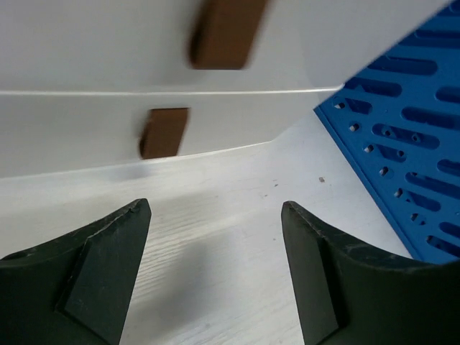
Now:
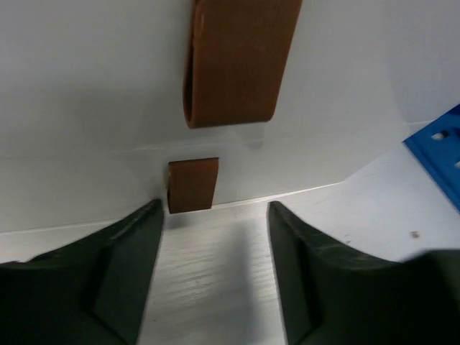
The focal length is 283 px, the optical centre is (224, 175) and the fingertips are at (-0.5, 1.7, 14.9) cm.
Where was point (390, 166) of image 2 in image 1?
[304, 129]
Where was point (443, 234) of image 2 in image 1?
[339, 179]
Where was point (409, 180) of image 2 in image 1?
[318, 139]
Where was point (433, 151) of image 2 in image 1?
[334, 117]
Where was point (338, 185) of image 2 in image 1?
[268, 143]
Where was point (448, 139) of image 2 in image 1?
[344, 108]
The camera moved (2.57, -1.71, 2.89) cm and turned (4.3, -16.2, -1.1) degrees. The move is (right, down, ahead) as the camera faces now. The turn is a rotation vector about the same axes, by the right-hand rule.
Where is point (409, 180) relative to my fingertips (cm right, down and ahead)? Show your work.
Match in image 1: (318, 139)
Lens distortion: small
Without the rotation = (318, 139) rotated by (-4.3, 16.2, 1.1) degrees = (419, 160)
Parallax in y = 160 - 180 = -20 px
Pixels from centre = 160 - 175 = -15 px
Depth = (focal length * move down - pixels from centre * move ahead) / parallax = (283 * (-1.71) - (-15) * 2.89) / (-20) = (-483.93 - (-43.35)) / (-20) = -440.58 / (-20) = 22.0 cm
Right of the camera ≈ 14.5 cm
Down from the camera ≈ 0.4 cm
From the fingertips = (right, down, depth) - fingertips = (14.5, 0.4, 22.0) - (-0.5, 1.7, 14.9) = (15.0, -1.3, 7.1) cm
Would closing now pinch that exact spot? no
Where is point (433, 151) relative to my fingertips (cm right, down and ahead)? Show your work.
Match in image 1: (334, 117)
Lens distortion: small
Without the rotation = (334, 117) rotated by (-4.3, 16.2, 1.1) degrees = (439, 134)
Parallax in y = 134 - 151 = -17 px
Pixels from centre = 134 - 175 = -41 px
Depth = (focal length * move down - pixels from centre * move ahead) / parallax = (283 * (-1.71) - (-41) * 2.89) / (-17) = (-483.93 - (-118.49)) / (-17) = -365.44 / (-17) = 21.5 cm
Right of the camera ≈ 16.1 cm
Down from the camera ≈ -1.8 cm
From the fingertips = (right, down, depth) - fingertips = (16.1, -1.8, 21.5) - (-0.5, 1.7, 14.9) = (16.6, -3.5, 6.6) cm
Would closing now pinch that exact spot? no
